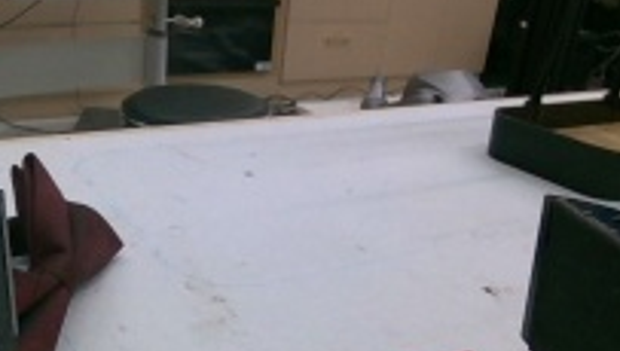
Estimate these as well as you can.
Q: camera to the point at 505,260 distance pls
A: 31.7 centimetres
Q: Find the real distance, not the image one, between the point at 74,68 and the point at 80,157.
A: 161.4 centimetres
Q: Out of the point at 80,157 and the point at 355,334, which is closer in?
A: The point at 355,334
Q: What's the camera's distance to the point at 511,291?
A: 29.0 centimetres
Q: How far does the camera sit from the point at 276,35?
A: 293.4 centimetres
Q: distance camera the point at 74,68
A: 186.6 centimetres
